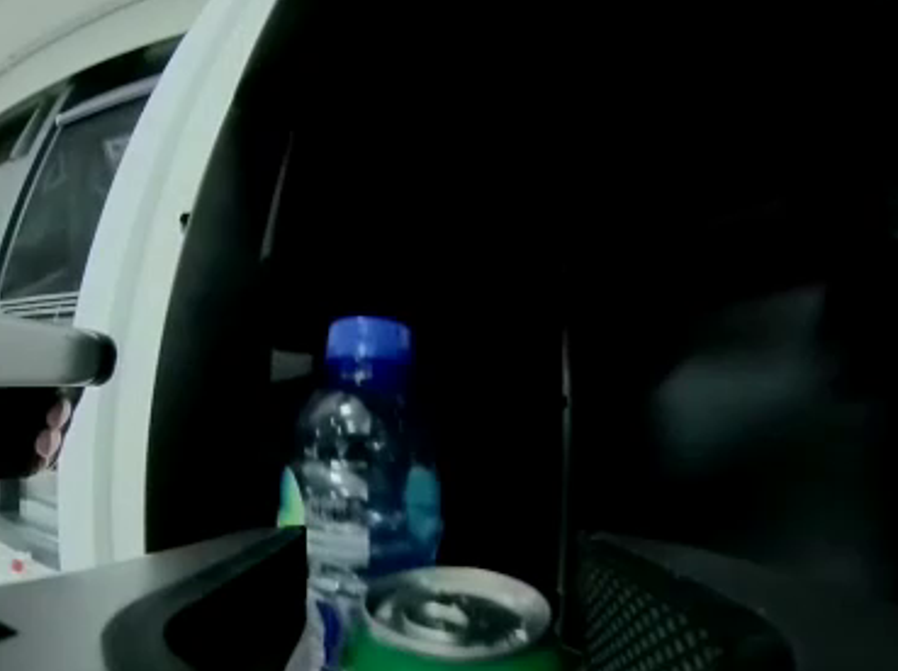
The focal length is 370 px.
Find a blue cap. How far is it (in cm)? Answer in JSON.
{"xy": [351, 336], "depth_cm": 15.0}
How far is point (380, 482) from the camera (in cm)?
14.2
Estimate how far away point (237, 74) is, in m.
0.56
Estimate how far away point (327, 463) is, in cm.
13.6
